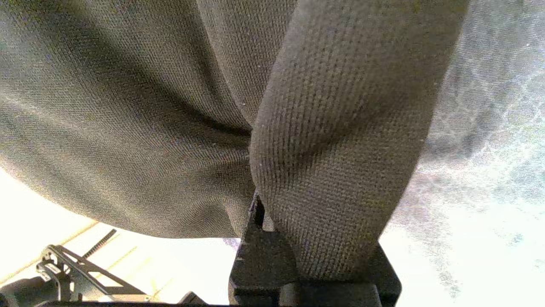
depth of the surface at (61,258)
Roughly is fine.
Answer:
roughly 23 inches
